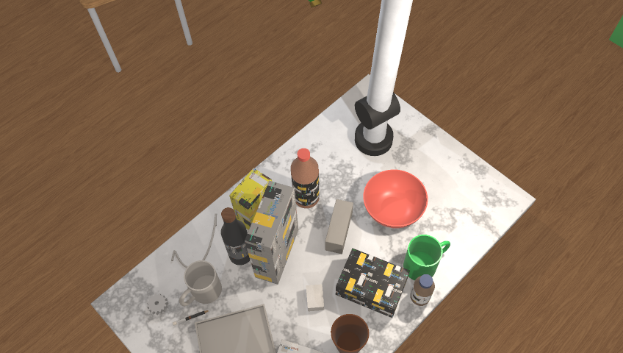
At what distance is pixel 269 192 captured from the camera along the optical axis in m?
1.392

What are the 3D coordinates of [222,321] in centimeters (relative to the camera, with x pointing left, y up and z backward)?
(21.3, -34.6, -147.6)

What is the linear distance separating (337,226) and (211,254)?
1.079 ft

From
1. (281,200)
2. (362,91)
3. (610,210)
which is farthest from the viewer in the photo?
(610,210)

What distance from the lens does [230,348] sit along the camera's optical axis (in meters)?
1.445

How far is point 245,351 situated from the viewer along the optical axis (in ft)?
4.723

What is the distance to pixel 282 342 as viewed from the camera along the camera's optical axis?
140.6cm

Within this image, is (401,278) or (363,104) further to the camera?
(363,104)

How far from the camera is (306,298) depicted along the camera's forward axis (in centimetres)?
150.3

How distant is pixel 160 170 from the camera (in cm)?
279.1

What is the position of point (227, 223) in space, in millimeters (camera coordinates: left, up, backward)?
(187, -104, -1374)

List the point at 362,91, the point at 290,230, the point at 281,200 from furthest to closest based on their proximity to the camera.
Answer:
the point at 362,91
the point at 290,230
the point at 281,200

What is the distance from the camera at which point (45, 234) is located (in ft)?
8.687

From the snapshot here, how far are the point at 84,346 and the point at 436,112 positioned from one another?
5.994ft

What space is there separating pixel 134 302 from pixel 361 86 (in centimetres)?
87.1

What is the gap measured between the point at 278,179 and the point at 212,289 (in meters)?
0.367

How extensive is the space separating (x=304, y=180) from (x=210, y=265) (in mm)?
299

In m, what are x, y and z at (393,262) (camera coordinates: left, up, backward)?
(-0.205, -0.214, -1.544)

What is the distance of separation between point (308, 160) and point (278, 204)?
148mm

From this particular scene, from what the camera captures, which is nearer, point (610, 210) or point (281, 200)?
point (281, 200)

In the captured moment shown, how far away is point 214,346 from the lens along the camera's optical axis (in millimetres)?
1447

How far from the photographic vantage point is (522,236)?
2591mm
